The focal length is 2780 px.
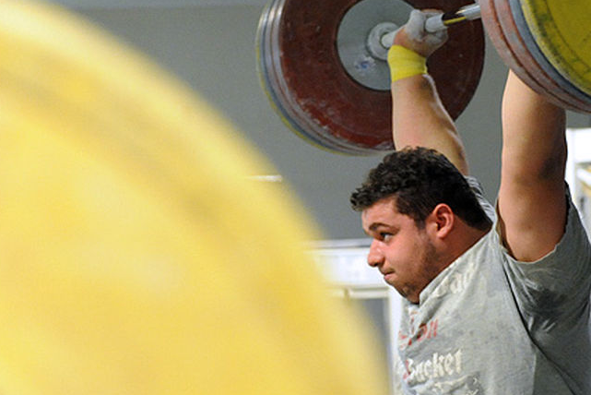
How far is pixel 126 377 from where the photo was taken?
2.76 feet

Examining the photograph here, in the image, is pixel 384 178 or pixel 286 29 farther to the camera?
pixel 286 29

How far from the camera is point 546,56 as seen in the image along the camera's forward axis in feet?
12.2

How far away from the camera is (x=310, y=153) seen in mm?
13867

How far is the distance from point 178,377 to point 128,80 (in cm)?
10

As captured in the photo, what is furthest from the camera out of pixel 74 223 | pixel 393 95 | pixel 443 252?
pixel 393 95

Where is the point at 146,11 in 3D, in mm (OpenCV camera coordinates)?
(-739, -920, 13744)

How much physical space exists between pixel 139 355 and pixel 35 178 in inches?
2.6

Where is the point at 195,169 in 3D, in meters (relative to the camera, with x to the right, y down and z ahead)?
(-0.03, -0.01, 0.89)

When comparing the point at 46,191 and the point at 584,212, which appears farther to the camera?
the point at 584,212

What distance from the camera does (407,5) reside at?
251 inches

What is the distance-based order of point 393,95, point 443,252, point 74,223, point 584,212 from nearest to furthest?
point 74,223 < point 443,252 < point 393,95 < point 584,212

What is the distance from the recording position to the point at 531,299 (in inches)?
172

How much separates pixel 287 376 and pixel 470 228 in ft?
13.5

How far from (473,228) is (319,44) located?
4.77 feet

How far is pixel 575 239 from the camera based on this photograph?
424cm

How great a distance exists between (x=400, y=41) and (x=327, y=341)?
5122 mm

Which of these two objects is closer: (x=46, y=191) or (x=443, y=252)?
(x=46, y=191)

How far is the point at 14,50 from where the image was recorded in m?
0.88

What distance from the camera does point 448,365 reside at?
4.60 meters

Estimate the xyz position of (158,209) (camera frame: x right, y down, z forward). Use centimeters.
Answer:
(-4, 0, 87)

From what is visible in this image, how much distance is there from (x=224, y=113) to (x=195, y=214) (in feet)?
41.9

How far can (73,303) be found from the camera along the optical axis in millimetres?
844
